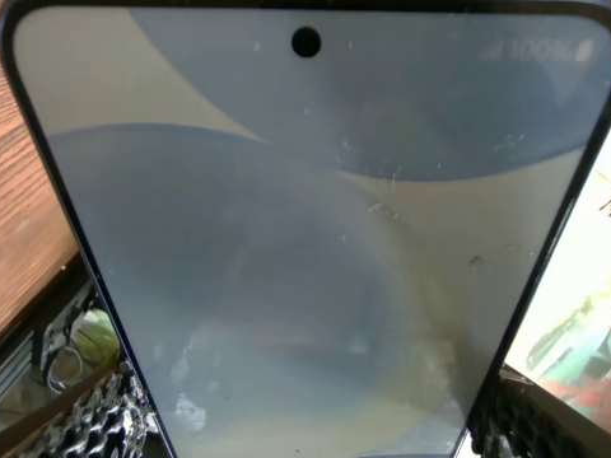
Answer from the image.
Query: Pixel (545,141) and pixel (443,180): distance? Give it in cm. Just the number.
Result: 1.4
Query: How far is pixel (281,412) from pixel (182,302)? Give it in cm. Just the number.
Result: 3.5
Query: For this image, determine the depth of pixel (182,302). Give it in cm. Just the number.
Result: 7.5
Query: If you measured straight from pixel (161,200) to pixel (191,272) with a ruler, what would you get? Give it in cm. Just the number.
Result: 1.4
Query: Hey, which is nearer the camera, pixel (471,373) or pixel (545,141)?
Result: pixel (545,141)
